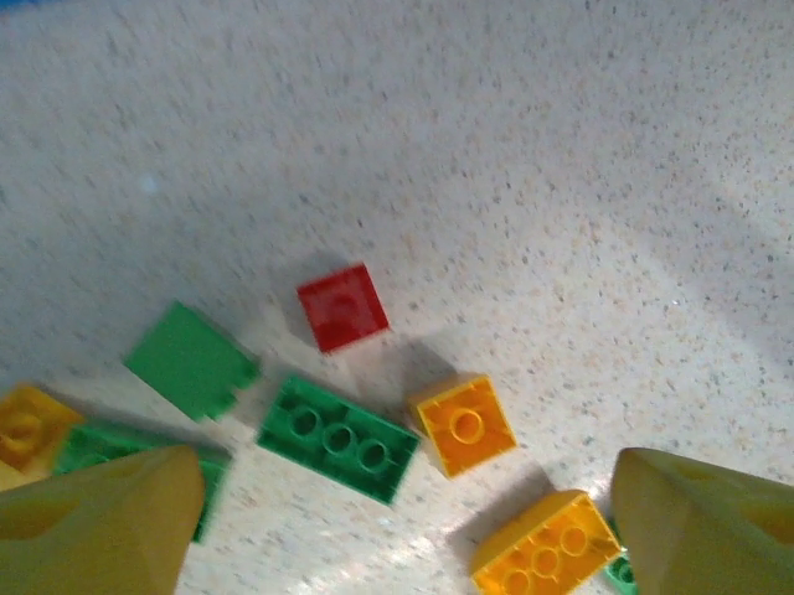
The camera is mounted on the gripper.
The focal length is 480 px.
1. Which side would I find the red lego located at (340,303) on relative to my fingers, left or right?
Left.
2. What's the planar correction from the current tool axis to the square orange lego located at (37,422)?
Left 15.0 cm and down 6.2 cm.
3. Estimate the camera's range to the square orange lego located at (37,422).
19.6 cm.
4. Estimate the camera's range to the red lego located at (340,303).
20.9 cm.
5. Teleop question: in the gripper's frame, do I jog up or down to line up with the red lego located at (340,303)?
Down.
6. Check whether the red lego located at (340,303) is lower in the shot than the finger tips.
No.
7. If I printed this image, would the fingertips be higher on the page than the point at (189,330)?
No.
